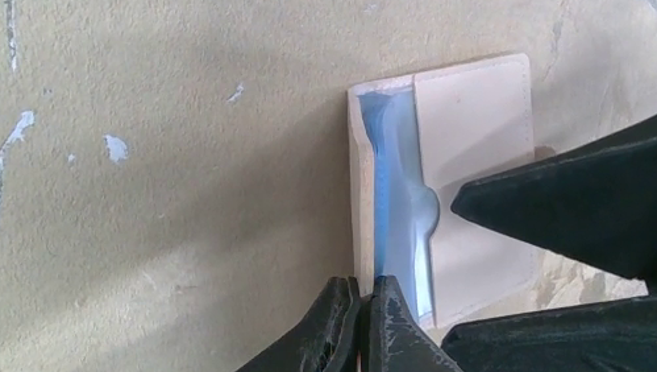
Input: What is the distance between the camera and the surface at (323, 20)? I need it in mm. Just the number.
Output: 181
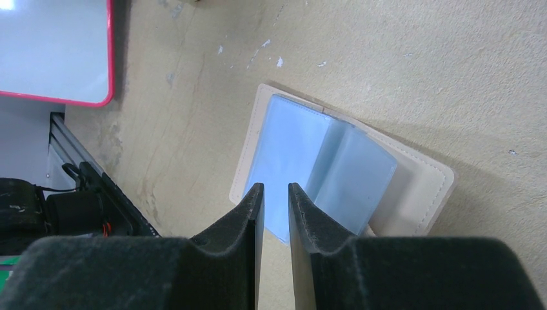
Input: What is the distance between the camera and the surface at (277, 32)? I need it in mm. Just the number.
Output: 211
